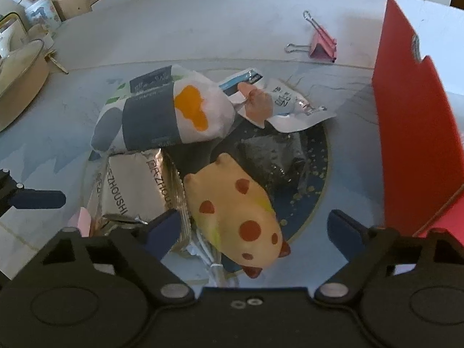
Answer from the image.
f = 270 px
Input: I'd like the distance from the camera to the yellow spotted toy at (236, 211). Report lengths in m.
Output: 0.152
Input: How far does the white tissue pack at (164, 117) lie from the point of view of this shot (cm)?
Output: 19.4
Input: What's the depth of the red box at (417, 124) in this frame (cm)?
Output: 14.2
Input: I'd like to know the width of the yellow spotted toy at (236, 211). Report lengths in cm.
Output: 4.7
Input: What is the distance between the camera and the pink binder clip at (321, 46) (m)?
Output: 0.300
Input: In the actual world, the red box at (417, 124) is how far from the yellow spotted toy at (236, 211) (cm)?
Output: 12.1
